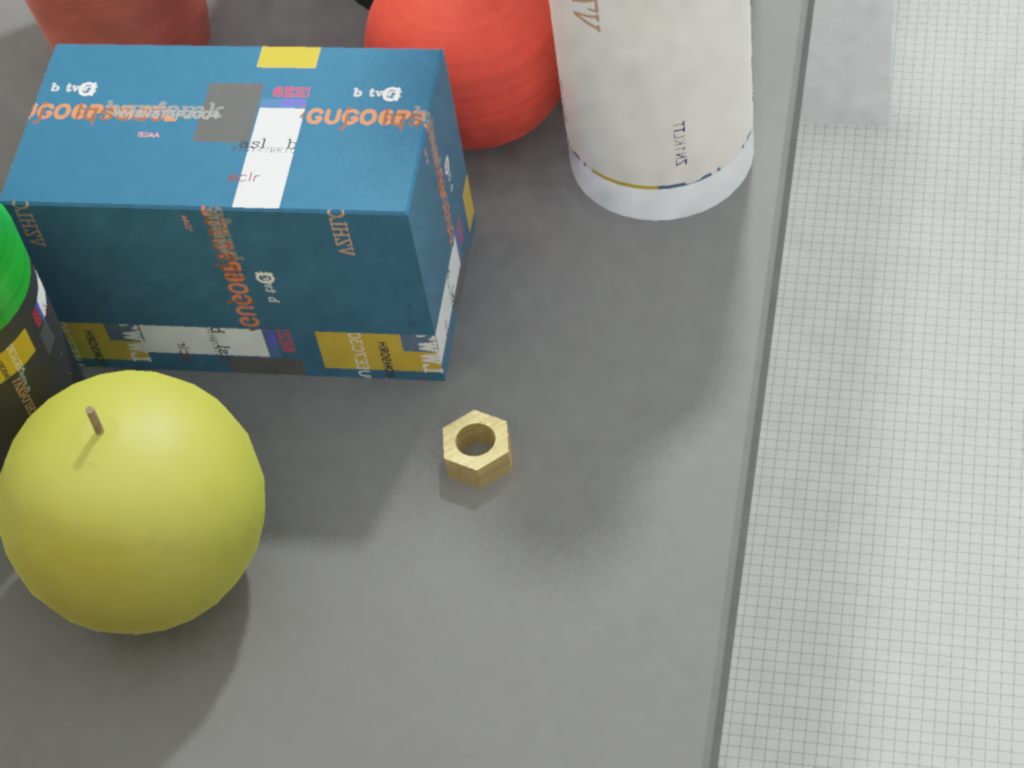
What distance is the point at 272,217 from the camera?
0.593 metres

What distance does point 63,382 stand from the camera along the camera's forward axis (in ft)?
1.999

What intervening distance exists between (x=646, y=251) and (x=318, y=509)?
0.451ft

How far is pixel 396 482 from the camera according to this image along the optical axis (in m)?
0.626

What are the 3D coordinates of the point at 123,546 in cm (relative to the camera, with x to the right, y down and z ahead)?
(-10.4, 4.3, 55.4)

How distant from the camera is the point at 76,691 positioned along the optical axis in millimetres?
595

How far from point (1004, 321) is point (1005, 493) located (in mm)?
151

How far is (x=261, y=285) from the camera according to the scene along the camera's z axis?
619 mm

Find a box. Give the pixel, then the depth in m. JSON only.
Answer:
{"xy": [248, 208], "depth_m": 0.592}

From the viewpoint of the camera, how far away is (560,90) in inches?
26.86

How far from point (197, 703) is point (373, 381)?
0.120 meters

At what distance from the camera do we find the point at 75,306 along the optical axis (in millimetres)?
640

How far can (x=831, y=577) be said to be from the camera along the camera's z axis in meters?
1.399

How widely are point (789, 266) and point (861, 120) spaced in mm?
156

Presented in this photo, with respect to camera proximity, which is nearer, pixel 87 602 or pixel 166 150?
pixel 87 602

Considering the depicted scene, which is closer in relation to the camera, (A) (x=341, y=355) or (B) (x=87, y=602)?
(B) (x=87, y=602)

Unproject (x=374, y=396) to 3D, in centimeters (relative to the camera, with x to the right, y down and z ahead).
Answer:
(-4.3, 0.4, 64.7)

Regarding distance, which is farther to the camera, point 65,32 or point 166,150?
point 65,32
